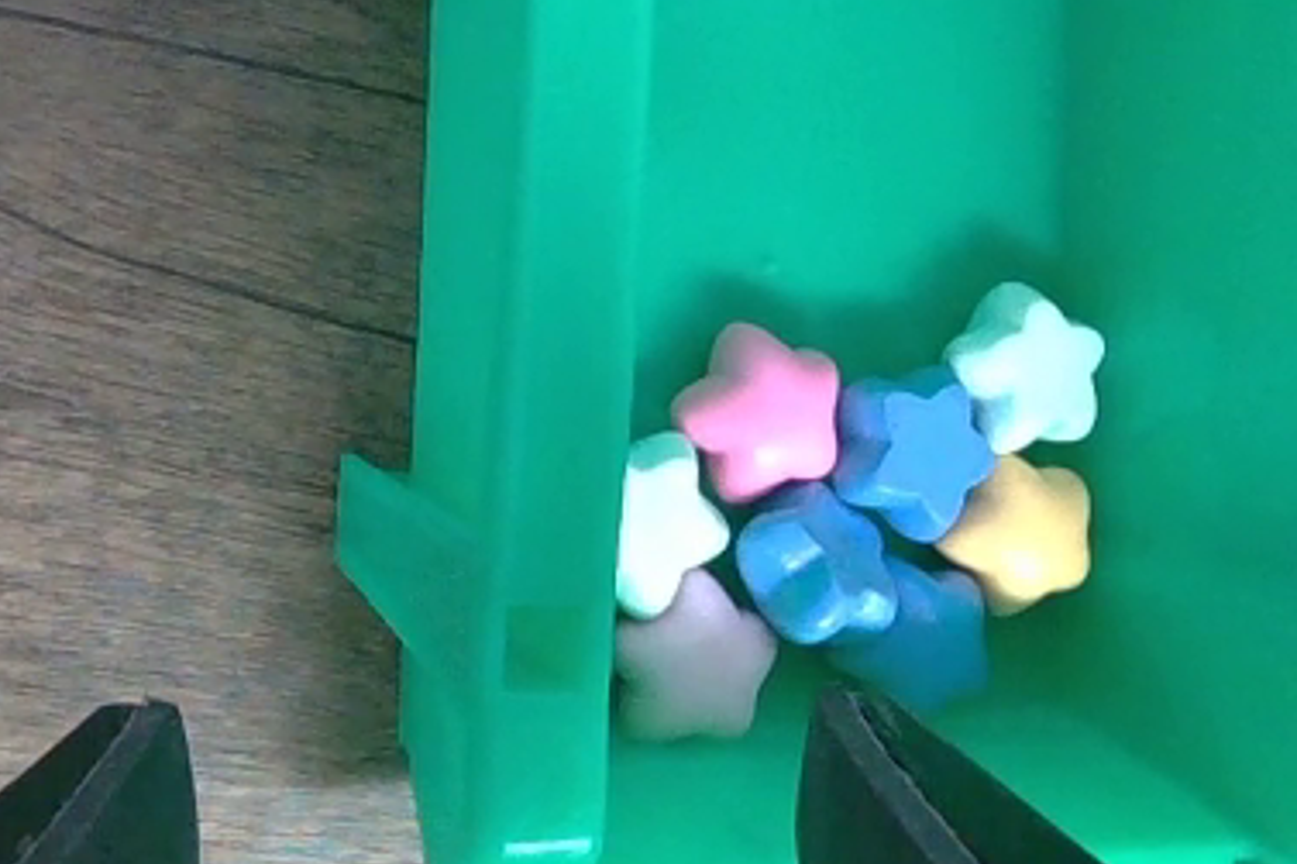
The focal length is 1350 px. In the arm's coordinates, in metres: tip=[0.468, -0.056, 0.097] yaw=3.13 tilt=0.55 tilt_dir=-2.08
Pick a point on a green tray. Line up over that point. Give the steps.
Green tray: pixel (1223, 84)
Going straight down, the gripper lands at: (472, 748)
Gap right in the image ≈ 0.115 m
Gap up in the image ≈ 0.063 m
Image right, in the arm's axes = (cos(yaw), sin(yaw)) = (cos(3.13), sin(3.13)) = (-1.000, 0.012)
Image up, in the arm's axes = (-sin(yaw), cos(yaw)) = (-0.012, -1.000)
Move = gap right × image right + gap up × image up = 0.115 × (-1.000, 0.012) + 0.063 × (-0.012, -1.000) = (-0.116, -0.062) m
New position = tip + move = (0.468, -0.056) + (-0.116, -0.062) = (0.352, -0.118) m
Length of the move = √((-0.116)² + (-0.062)²) = 0.132 m
Already lined up (within 0.02 m)? 0.132 ≥ 0.02, so no
